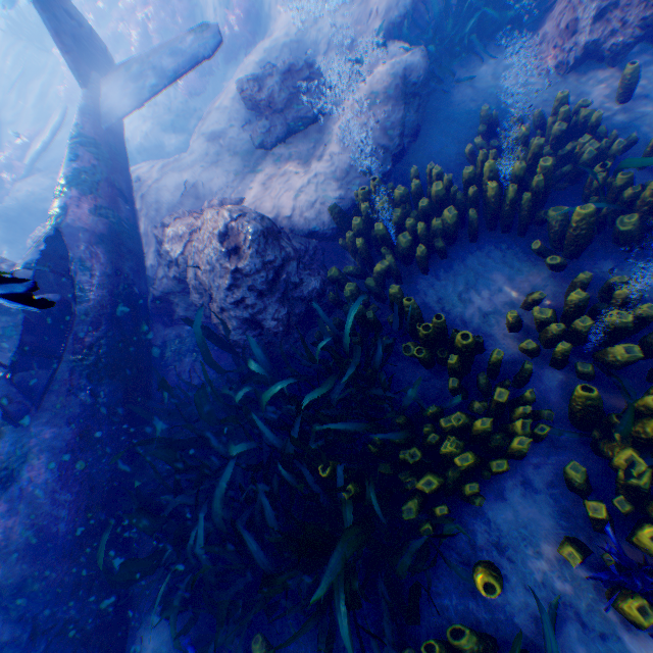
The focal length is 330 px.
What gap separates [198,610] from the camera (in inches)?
109

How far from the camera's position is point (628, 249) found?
328 cm

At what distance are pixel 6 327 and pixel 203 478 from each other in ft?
15.6

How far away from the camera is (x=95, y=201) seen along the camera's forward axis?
4918 millimetres

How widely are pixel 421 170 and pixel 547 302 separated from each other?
9.15ft

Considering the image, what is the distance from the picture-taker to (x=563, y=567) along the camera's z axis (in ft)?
8.11

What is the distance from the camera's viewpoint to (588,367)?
9.14ft

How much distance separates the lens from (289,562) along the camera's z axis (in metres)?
3.20

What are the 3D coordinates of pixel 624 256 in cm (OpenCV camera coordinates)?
(305, -71, 333)

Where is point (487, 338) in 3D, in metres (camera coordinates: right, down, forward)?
(1.71, 0.13, 3.48)

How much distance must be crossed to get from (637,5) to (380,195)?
3811 mm

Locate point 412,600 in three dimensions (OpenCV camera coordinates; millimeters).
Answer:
(597, 1898, 2262)

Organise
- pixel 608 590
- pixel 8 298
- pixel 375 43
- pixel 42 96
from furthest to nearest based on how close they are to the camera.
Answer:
pixel 42 96 > pixel 375 43 > pixel 608 590 > pixel 8 298

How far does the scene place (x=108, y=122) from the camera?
5691 millimetres

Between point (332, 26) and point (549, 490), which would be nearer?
point (549, 490)

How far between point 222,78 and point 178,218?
10.5 m

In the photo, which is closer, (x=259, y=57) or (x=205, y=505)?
(x=205, y=505)

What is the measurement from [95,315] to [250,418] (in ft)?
8.60

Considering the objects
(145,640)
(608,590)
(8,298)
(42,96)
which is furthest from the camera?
(42,96)

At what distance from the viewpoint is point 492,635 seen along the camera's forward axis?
94.9 inches

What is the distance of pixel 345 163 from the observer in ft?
15.8

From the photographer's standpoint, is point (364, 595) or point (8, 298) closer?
point (8, 298)

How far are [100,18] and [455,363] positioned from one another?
2389cm
